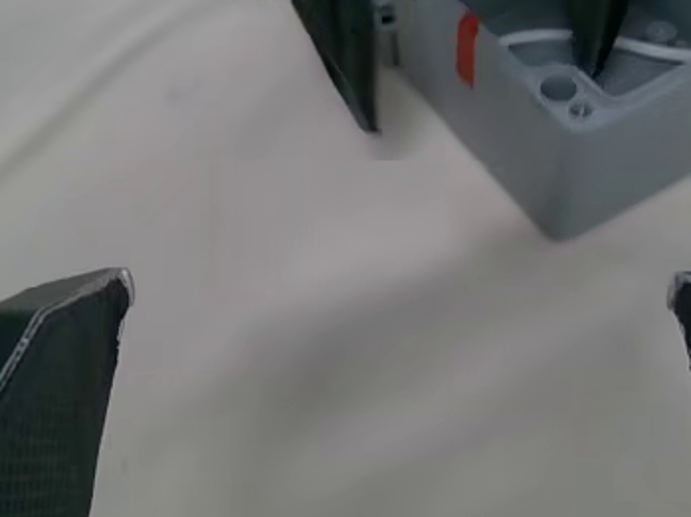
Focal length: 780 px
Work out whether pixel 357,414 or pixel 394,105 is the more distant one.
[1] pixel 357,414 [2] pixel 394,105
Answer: [2]
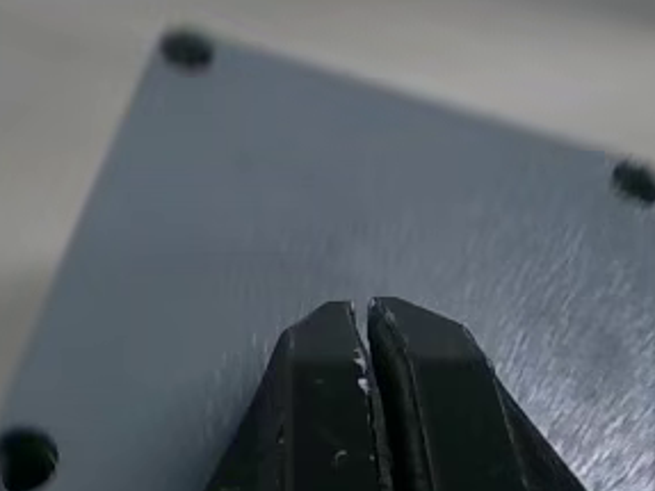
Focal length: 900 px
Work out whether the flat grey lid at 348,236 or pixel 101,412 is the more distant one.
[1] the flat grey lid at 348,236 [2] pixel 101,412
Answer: [1]
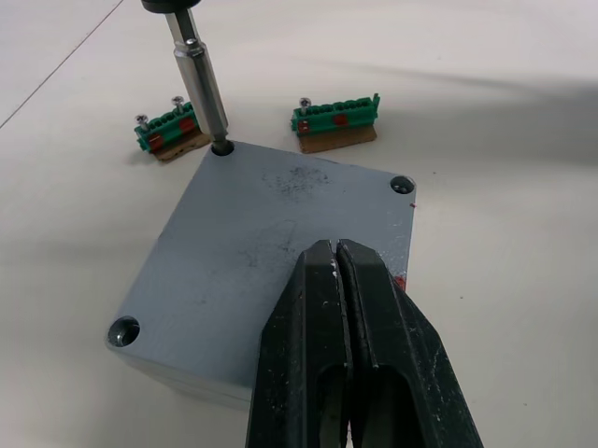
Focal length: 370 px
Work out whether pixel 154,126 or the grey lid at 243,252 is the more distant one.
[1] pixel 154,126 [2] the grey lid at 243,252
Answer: [1]
